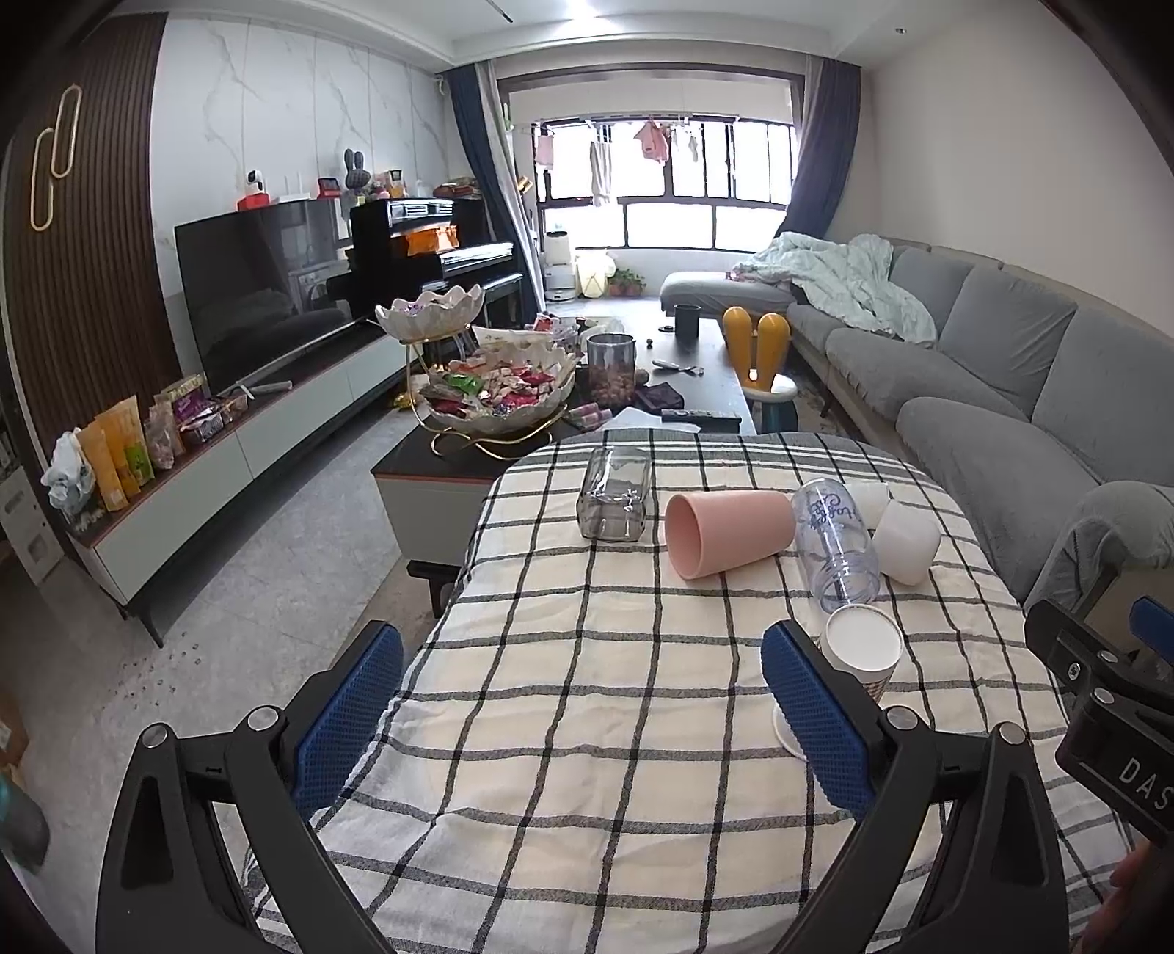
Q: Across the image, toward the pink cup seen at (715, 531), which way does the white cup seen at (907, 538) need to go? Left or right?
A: left
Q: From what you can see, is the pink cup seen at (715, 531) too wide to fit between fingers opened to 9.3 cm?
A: No
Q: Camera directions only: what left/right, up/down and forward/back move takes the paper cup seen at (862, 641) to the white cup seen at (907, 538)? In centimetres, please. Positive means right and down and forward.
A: 13.5, -4.4, 12.0
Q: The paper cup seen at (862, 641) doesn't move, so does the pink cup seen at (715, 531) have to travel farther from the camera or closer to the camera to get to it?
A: closer
